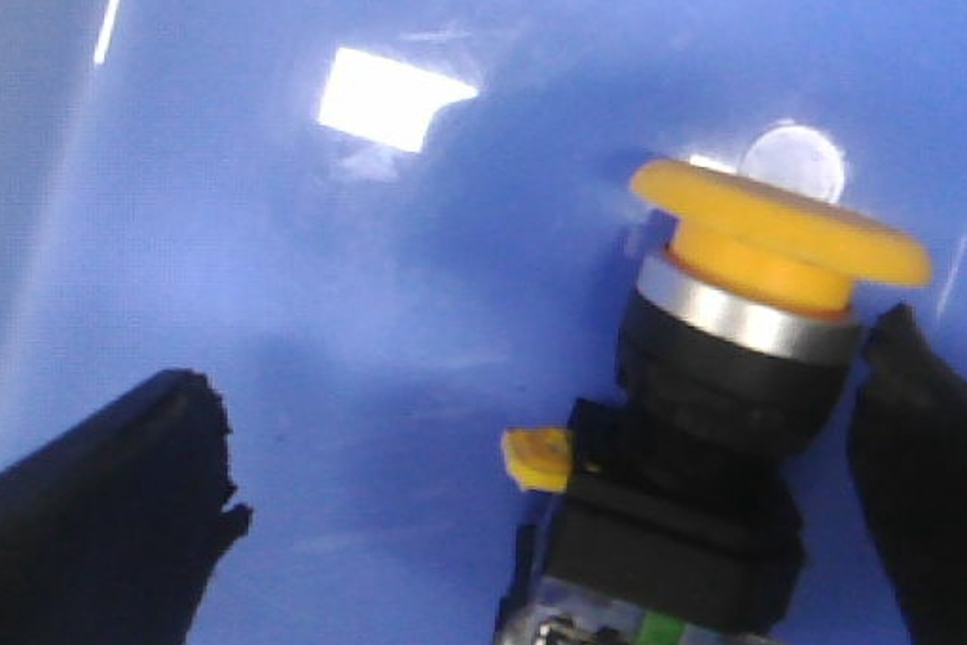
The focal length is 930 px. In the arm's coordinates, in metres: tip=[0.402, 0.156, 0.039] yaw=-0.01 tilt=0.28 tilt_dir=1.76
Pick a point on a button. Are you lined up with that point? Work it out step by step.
Button: pixel (727, 368)
Spot straight below the gripper: (536, 459)
Offset right in the picture ≈ 0.023 m
Offset up in the picture ≈ 0.014 m
Picture right, in the arm's axes = (cos(yaw), sin(yaw)) = (cos(-0.01), sin(-0.01)) = (1.000, -0.010)
Picture up, in the arm's axes = (-sin(yaw), cos(yaw)) = (0.010, 1.000)
Move = offset right × picture right + offset up × picture up = 0.023 × (1.000, -0.010) + 0.014 × (0.010, 1.000) = (0.023, 0.014) m
Target = tip + move = (0.402, 0.156) + (0.023, 0.014) = (0.425, 0.170) m
Distance to move = √(0.023² + 0.014²) = 0.027 m
Lined up (within 0.02 m)? 0.027 ≥ 0.02, so no
